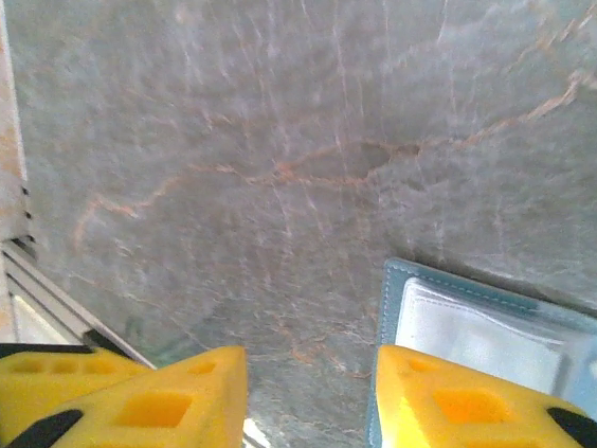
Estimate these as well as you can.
<question>distance from camera to the point at (433,258)? Roughly is fine. Answer in a sentence.</question>
<answer>The picture puts the point at (433,258) at a depth of 17 centimeters.</answer>
<question>Distance, the point at (488,23) to the point at (546,177)? Roughly is fine. Answer in a sentence.</question>
<answer>Going straight from the point at (488,23) to the point at (546,177) covers 5 centimeters.</answer>
<question>I'm checking: the point at (340,426) further than 10 centimeters from the camera?</question>
<answer>yes</answer>
<question>how far between the point at (340,426) and the point at (42,308)
Roughly is fine. Answer in a sentence.</question>
<answer>The estimated distance from the point at (42,308) to the point at (340,426) is 40 centimeters.</answer>
